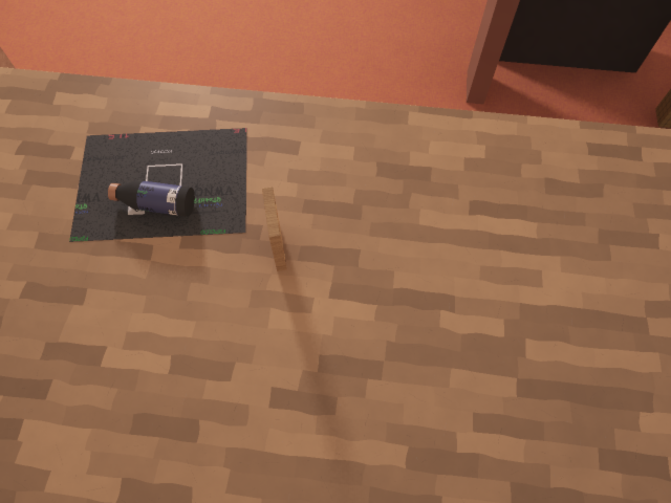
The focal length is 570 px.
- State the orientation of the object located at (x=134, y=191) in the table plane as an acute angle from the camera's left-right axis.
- Approximately 9 degrees
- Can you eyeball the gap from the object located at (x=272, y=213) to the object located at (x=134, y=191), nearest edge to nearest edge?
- Approximately 5.6in
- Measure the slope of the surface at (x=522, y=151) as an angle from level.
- Approximately 0 degrees
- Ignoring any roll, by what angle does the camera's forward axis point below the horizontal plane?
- Approximately 64 degrees
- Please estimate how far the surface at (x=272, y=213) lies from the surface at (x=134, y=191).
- Approximately 10.7in
